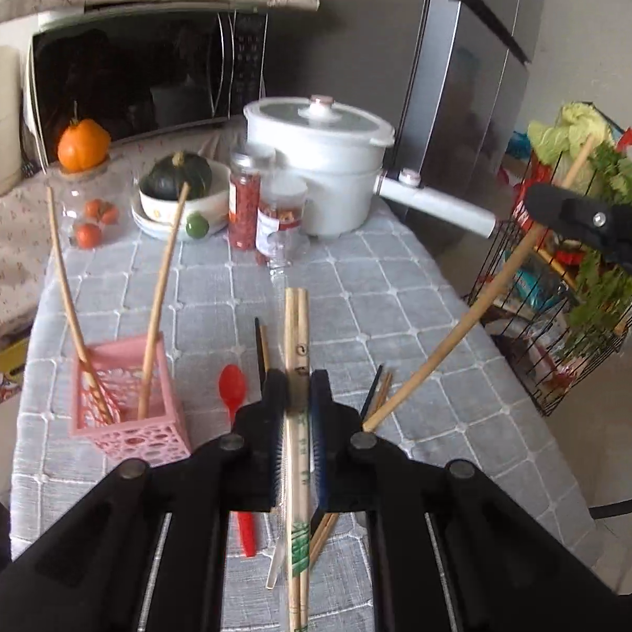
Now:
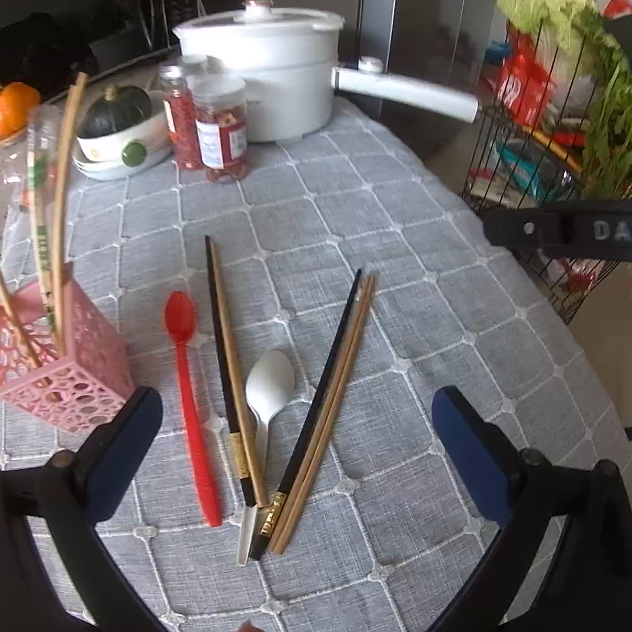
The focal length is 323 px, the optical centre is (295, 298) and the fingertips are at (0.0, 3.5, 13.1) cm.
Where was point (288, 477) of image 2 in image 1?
[314, 523]
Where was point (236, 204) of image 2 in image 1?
[282, 293]
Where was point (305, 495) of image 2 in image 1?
[326, 537]
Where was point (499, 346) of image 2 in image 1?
[484, 435]
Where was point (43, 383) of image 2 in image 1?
[133, 431]
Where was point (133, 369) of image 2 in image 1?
[187, 423]
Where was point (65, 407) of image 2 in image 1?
[135, 449]
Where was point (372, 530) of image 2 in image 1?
[374, 567]
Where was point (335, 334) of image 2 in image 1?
[358, 416]
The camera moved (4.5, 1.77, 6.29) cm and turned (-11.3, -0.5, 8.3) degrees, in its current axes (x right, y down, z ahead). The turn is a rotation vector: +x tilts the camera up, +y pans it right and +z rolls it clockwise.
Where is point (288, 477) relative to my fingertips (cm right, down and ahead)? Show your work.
Match in image 1: (314, 523)
Lens distortion: too large to triangulate
Depth: about 18.6 cm
Right of the camera: about -0.5 cm
Down from the camera: about 11.6 cm
Offset = (right, down, depth) - fingertips = (-0.5, 11.6, 18.6) - (0.0, 3.5, 13.1) = (-0.5, 8.1, 5.5) cm
Is that point where the fingertips would close? no
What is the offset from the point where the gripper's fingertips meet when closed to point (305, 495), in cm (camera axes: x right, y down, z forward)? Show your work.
Match in image 1: (326, 537)
Lens distortion: too large to triangulate
Depth: about 18.0 cm
Right of the camera: about 0.6 cm
Down from the camera: about 12.7 cm
Offset = (right, down, depth) - fingertips = (0.6, 12.7, 18.0) - (0.0, 3.5, 13.1) = (0.6, 9.2, 4.9) cm
Is that point where the fingertips would close? no
